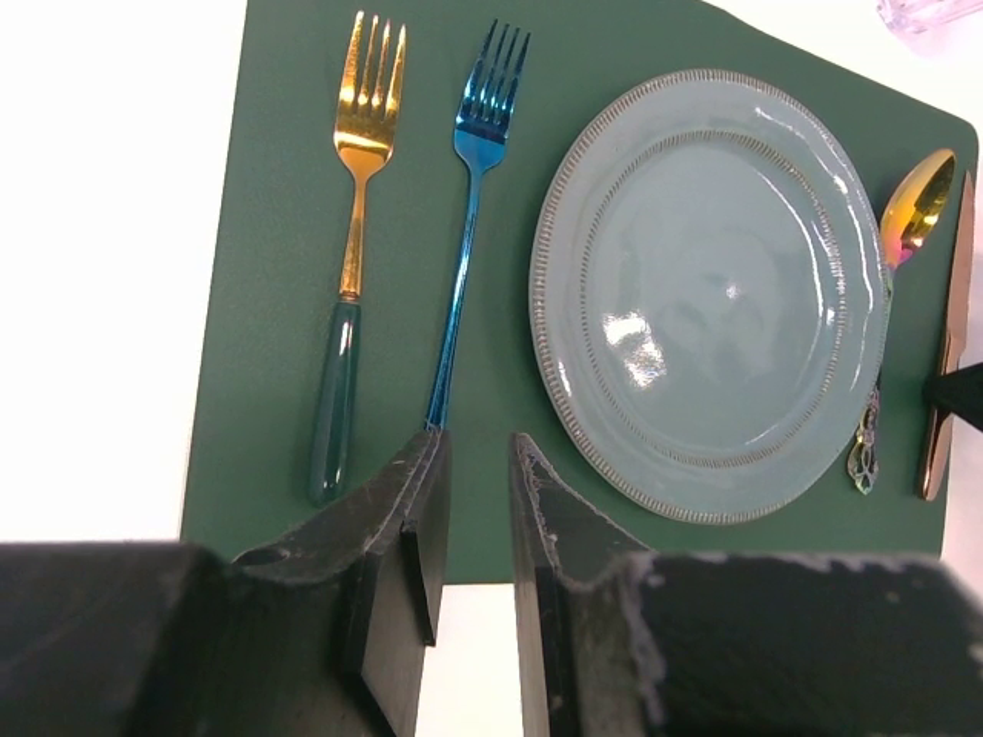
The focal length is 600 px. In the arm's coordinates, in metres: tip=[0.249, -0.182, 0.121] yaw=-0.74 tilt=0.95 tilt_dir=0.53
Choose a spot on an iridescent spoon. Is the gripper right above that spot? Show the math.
Iridescent spoon: at (917, 209)
Spot straight below the gripper: (387, 412)
Error right in the image ≈ 0.310 m
Error up in the image ≈ 0.115 m
Image right, in the arm's axes = (cos(yaw), sin(yaw)) = (cos(-0.74), sin(-0.74)) = (0.738, -0.674)
Image up, in the arm's axes = (-sin(yaw), cos(yaw)) = (0.674, 0.738)
Move = error right · image right + error up · image up = 0.310 · (0.738, -0.674) + 0.115 · (0.674, 0.738) = (0.306, -0.124) m
New position = tip + move = (0.249, -0.182) + (0.306, -0.124) = (0.555, -0.306) m
Distance to move = √(0.306² + (-0.124)²) = 0.330 m
Lined up (within 0.02 m)? 0.330 ≥ 0.02, so no
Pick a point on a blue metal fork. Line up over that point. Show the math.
Blue metal fork: at (466, 244)
Spot straight below the gripper: (387, 412)
Error right in the image ≈ 0.032 m
Error up in the image ≈ 0.071 m
Image right, in the arm's axes = (cos(yaw), sin(yaw)) = (cos(-0.74), sin(-0.74)) = (0.738, -0.674)
Image up, in the arm's axes = (-sin(yaw), cos(yaw)) = (0.674, 0.738)
Move = error right · image right + error up · image up = 0.032 · (0.738, -0.674) + 0.071 · (0.674, 0.738) = (0.071, 0.031) m
New position = tip + move = (0.249, -0.182) + (0.071, 0.031) = (0.320, -0.151) m
Distance to move = √(0.071² + 0.031²) = 0.077 m
Lined up to begin with (within 0.02 m)? 0.077 ≥ 0.02, so no
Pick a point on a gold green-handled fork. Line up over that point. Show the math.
Gold green-handled fork: at (355, 244)
Spot straight below the gripper: (387, 412)
Error right in the image ≈ -0.015 m
Error up in the image ≈ 0.067 m
Image right, in the arm's axes = (cos(yaw), sin(yaw)) = (cos(-0.74), sin(-0.74)) = (0.738, -0.674)
Image up, in the arm's axes = (-sin(yaw), cos(yaw)) = (0.674, 0.738)
Move = error right · image right + error up · image up = -0.015 · (0.738, -0.674) + 0.067 · (0.674, 0.738) = (0.034, 0.060) m
New position = tip + move = (0.249, -0.182) + (0.034, 0.060) = (0.283, -0.122) m
Distance to move = √(0.034² + 0.060²) = 0.069 m
Lined up to begin with (within 0.02 m)? 0.069 ≥ 0.02, so no
